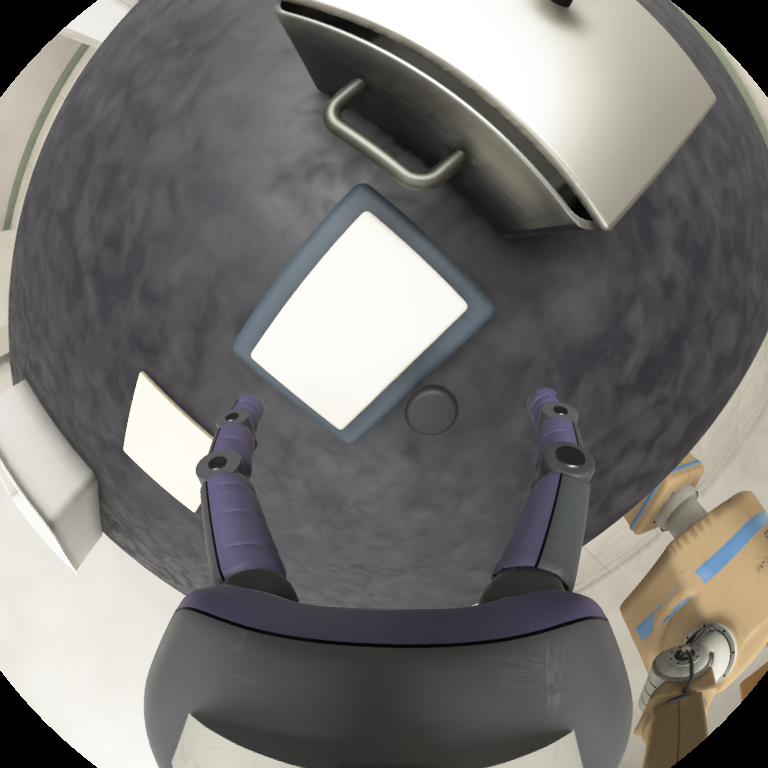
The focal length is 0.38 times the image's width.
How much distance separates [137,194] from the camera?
0.528 ft

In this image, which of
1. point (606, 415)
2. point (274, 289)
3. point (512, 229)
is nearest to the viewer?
point (512, 229)

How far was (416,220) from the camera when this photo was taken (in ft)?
0.59

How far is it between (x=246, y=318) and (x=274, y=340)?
1.98 inches

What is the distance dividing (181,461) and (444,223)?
0.36 m

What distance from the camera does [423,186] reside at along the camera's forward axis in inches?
4.63

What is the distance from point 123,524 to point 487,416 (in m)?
0.73

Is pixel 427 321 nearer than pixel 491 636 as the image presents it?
No

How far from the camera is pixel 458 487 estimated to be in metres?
0.27

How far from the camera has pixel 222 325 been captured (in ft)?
0.70

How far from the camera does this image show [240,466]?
85mm

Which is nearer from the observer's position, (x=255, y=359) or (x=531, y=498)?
(x=531, y=498)

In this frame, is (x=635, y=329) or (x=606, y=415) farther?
(x=606, y=415)

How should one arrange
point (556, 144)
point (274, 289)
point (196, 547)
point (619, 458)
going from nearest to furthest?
point (556, 144) → point (274, 289) → point (619, 458) → point (196, 547)

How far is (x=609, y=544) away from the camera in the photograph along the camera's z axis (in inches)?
61.54

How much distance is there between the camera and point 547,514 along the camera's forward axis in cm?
5.9

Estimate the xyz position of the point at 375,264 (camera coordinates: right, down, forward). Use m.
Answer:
(-0.005, -0.072, 0.165)

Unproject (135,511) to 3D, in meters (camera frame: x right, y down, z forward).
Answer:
(-0.461, 0.236, 0.357)

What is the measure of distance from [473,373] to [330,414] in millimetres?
116

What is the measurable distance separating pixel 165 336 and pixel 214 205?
5.17 inches

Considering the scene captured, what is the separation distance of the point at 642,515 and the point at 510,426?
0.57 m

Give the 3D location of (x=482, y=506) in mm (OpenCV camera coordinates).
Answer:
(108, 135, 285)

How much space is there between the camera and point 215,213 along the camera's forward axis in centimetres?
17.6
